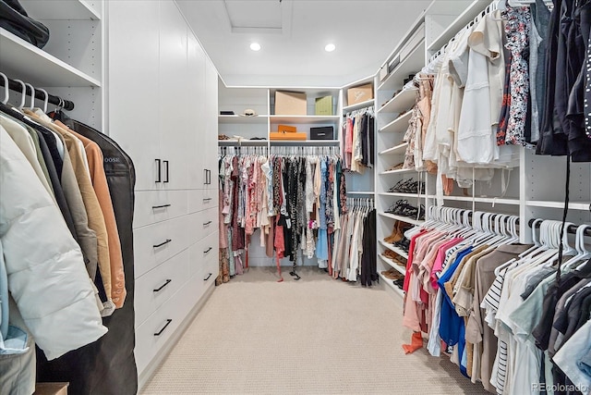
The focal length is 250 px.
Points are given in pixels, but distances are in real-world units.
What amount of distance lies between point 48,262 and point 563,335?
4.60 feet

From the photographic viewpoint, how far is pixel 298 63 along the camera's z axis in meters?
3.14

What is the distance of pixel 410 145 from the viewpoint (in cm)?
199

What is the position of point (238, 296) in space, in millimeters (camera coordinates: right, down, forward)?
(-563, 980, 2529)

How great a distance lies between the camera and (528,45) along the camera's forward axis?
1.04 meters

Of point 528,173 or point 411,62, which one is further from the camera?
point 411,62

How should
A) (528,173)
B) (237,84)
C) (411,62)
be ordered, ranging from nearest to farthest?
1. (528,173)
2. (411,62)
3. (237,84)

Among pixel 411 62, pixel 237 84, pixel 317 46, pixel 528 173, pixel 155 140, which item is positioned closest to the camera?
pixel 528 173

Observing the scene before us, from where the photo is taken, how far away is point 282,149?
3.21 m

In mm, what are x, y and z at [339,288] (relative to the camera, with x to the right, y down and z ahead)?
(472, 975, 2746)

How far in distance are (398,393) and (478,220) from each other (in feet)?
3.36

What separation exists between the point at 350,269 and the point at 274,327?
1.15 m

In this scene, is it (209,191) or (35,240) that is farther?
(209,191)

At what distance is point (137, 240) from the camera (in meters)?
1.26

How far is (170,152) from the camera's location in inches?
64.0

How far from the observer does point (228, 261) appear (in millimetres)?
2965

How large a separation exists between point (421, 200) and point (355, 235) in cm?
78

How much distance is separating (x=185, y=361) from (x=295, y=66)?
3.20m

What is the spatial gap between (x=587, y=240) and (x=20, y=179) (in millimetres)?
2055

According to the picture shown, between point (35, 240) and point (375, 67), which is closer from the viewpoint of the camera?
point (35, 240)

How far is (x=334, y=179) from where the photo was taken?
2896mm

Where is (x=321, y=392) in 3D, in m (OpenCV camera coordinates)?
(0.14, 1.03, 1.35)

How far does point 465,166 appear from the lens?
4.36 feet
